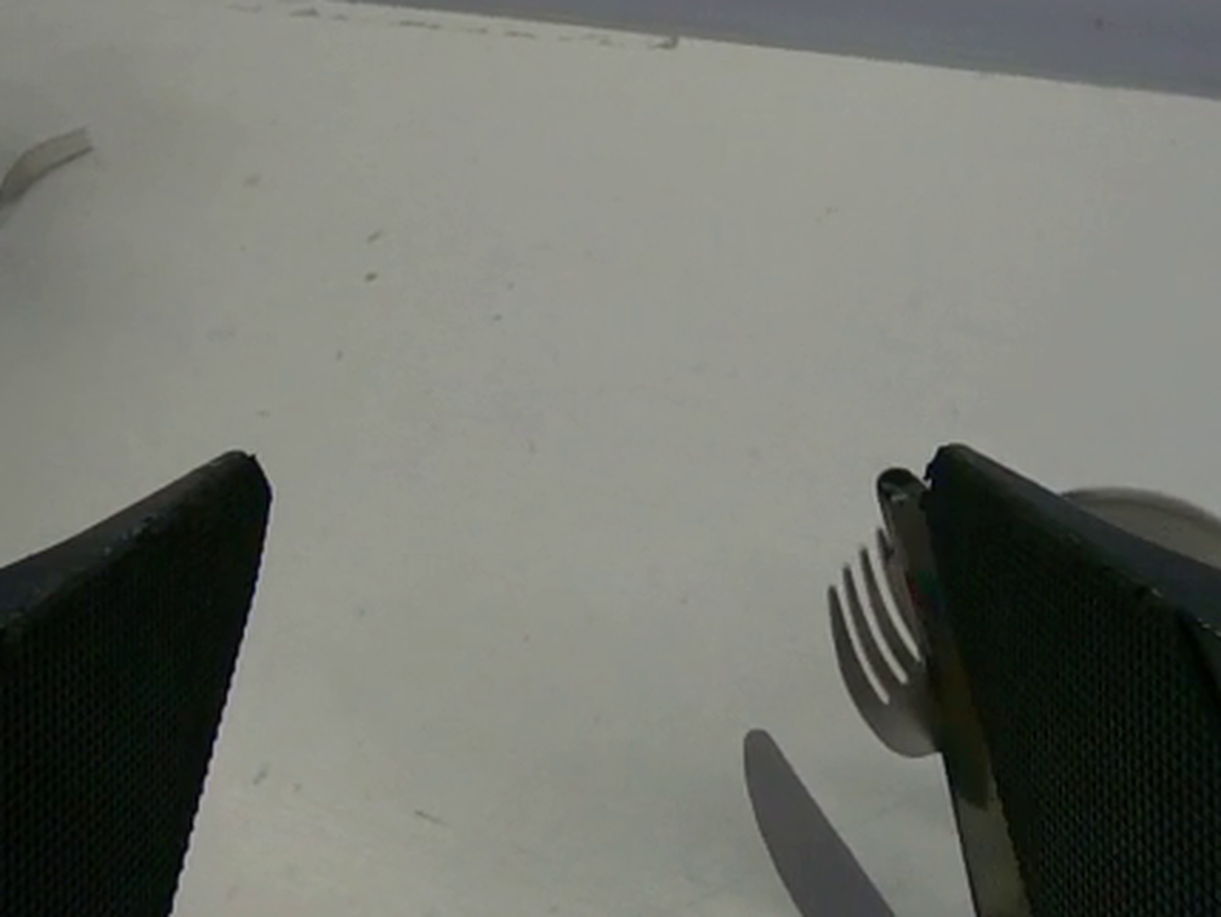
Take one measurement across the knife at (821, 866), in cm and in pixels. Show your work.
Real size: about 1.6 cm
Edges: (787, 891), (847, 849)
Size in pixels = sqrt((847 - 787)^2 + (891 - 849)^2) = 73 px
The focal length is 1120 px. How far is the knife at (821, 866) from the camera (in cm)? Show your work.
Distance from the camera = focal length * real size / size in pixels = 1120 * 1.6 / 73 = 24.5 cm
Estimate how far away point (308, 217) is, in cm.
56.7
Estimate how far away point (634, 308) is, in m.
0.50
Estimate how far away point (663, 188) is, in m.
0.55
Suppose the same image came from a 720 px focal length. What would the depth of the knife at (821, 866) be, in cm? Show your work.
Distance from the camera = focal length * real size / size in pixels = 720 * 1.6 / 73 = 15.8 cm
